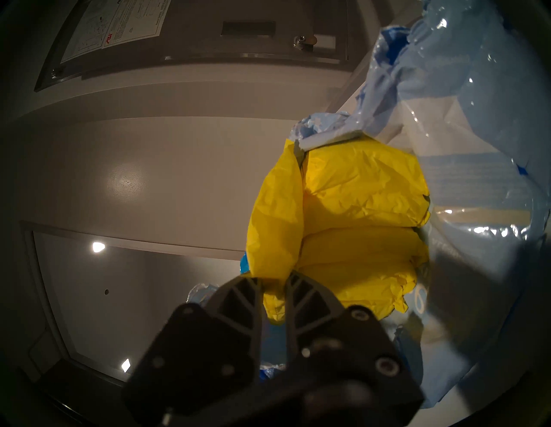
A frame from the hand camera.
Which is closest to the camera between pixel column 330, row 319 and pixel column 359, row 265? Tell me briefly.
That's pixel column 330, row 319.
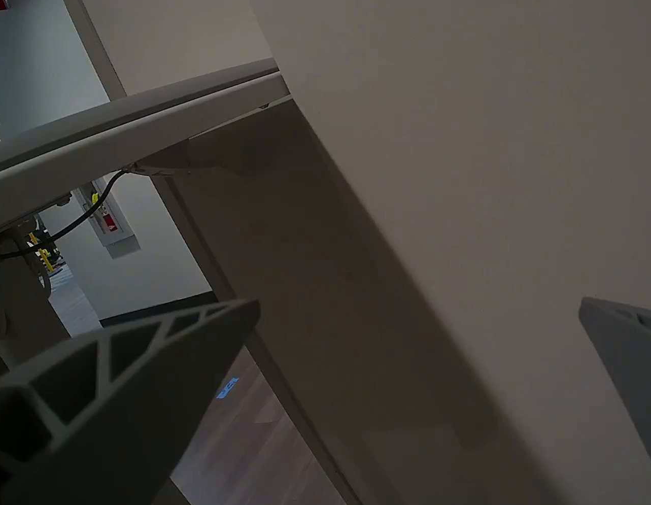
Which is closest to the camera between pixel column 13, row 4 and pixel column 138, row 298? Tell me briefly.
That's pixel column 13, row 4.
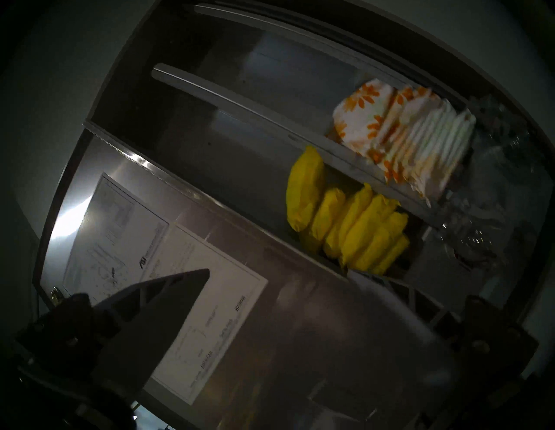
Which is closest to the camera between pixel column 303, row 265 and pixel column 87, row 163? Tell me briefly.
That's pixel column 303, row 265.
